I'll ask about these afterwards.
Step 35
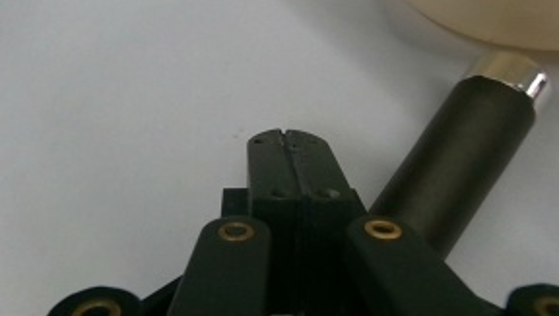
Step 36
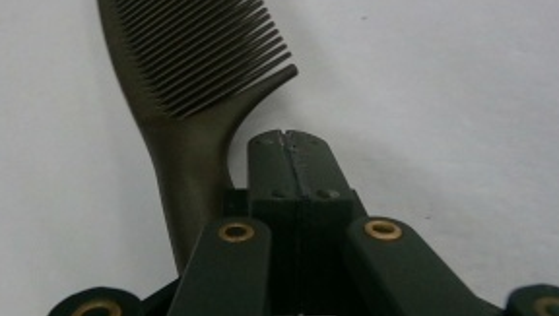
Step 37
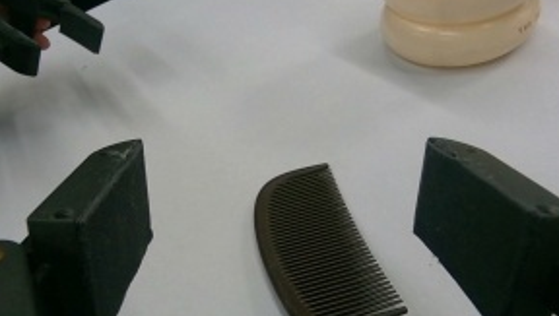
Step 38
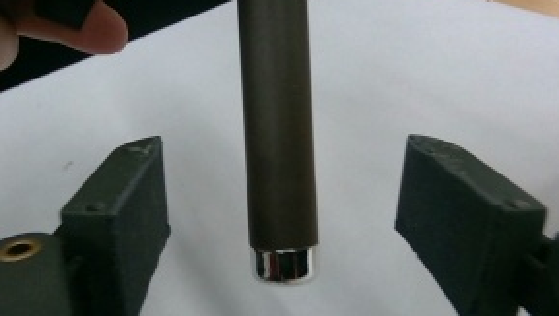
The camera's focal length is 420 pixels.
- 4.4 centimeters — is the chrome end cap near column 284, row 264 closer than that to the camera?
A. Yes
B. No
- B.
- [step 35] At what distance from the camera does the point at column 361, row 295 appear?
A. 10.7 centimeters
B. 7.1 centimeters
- B.
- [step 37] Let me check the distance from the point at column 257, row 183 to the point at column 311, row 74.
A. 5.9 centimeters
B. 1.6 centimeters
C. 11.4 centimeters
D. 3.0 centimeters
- C.
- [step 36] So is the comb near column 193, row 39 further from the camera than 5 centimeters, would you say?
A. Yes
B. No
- A.
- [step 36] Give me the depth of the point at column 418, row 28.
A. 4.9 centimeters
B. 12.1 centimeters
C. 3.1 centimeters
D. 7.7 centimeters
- B.
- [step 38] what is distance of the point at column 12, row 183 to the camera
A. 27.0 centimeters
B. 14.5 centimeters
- A.
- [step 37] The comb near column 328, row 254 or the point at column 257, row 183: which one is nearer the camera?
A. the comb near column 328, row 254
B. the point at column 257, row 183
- A.
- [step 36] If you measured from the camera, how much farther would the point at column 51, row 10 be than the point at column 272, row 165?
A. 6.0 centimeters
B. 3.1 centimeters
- A.
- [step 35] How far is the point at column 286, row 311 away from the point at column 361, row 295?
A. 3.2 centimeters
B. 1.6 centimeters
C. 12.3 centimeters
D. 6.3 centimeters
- B.
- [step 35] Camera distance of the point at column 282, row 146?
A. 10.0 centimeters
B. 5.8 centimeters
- A.
